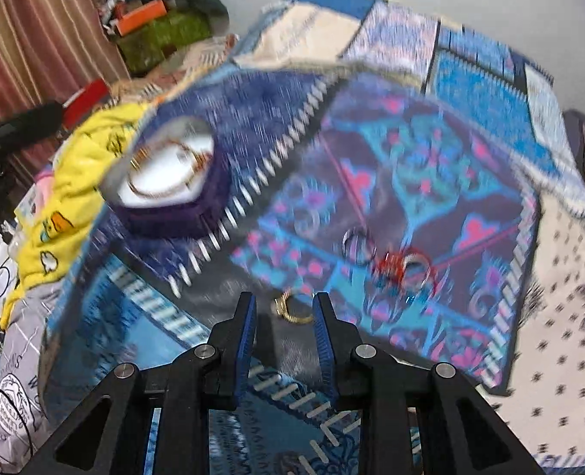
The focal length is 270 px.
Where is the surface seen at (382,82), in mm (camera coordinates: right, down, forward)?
(93, -158, 227)

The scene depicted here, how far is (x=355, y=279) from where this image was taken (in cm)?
15.6

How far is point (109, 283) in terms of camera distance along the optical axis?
0.15m

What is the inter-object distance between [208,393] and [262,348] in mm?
73

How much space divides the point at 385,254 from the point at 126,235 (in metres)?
0.18

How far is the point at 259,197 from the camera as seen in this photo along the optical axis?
185 mm

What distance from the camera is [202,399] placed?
0.06 m

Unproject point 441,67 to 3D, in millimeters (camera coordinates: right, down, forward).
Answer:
(294, -326, 377)

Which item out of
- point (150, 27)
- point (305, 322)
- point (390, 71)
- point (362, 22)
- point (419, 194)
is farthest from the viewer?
point (150, 27)

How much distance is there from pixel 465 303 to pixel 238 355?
0.15 m

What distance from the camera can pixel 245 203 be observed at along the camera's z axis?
183 mm

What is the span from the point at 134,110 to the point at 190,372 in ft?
1.72

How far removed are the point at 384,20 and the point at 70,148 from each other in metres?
0.74

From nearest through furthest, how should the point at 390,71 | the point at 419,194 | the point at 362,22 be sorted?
the point at 419,194, the point at 390,71, the point at 362,22

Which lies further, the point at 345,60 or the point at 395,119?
the point at 345,60

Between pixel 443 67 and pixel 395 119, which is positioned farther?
pixel 443 67

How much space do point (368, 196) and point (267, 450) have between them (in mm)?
164

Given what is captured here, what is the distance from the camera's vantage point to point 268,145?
207 millimetres

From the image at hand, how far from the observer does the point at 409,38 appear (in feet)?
1.34

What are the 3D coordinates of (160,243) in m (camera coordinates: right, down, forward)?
(-0.090, 0.004, 0.167)

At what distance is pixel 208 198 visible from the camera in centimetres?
15.8

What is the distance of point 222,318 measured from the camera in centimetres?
14.2
